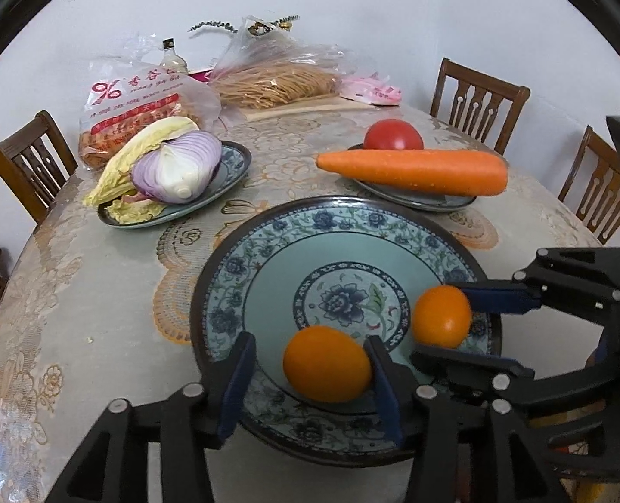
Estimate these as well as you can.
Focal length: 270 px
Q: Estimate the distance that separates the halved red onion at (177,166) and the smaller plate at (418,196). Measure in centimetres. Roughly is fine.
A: about 22 centimeters
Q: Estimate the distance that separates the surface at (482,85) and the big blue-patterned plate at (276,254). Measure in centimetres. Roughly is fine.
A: about 111 centimeters
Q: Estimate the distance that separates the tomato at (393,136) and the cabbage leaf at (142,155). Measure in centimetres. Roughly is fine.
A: about 24 centimeters
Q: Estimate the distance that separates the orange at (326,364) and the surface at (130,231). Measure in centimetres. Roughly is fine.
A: about 22 centimeters
